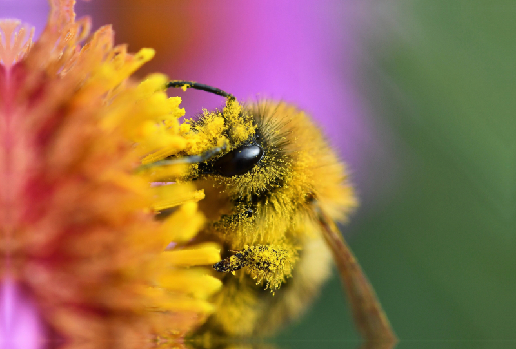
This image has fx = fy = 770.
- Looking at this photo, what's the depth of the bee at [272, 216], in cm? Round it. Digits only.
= 3
